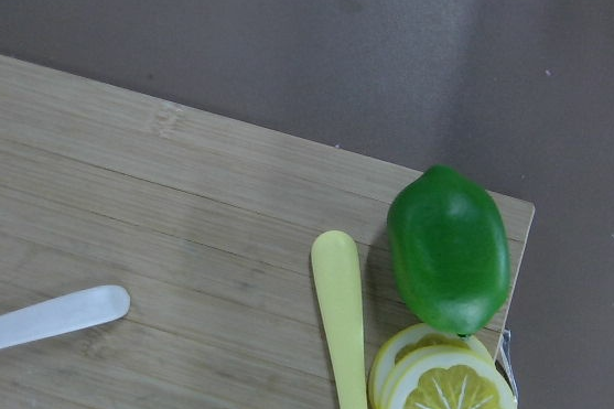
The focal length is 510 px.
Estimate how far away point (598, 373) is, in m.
0.26
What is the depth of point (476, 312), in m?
0.20
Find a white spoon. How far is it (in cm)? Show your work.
Position in the image: (42, 321)
Endpoints: (40, 302), (49, 336)
Size in the image = sqrt((49 - 40)^2 + (336 - 302)^2) = 35 px
Physical size: about 1.6 cm
Distance = focal length * physical size / size in the image = 510 * 1.6 / 35 = 23.3 cm
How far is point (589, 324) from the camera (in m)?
0.26
